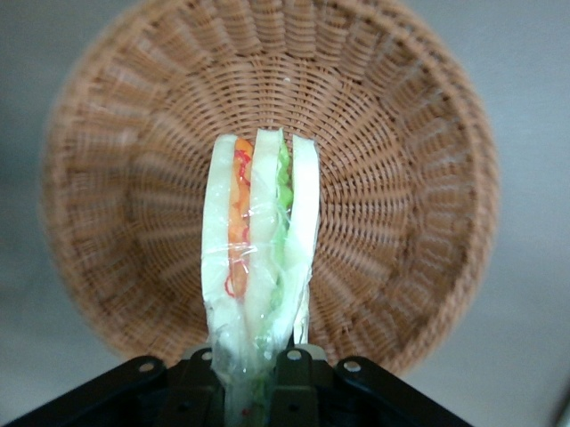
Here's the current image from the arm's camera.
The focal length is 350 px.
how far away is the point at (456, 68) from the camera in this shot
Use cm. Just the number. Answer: 19.9
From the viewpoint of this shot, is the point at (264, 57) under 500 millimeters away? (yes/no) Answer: yes
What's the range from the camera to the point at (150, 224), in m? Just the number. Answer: 0.266
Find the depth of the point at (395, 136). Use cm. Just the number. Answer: 25.0
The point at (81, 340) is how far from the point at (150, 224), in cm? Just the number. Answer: 13.4
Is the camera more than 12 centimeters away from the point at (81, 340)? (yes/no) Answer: yes
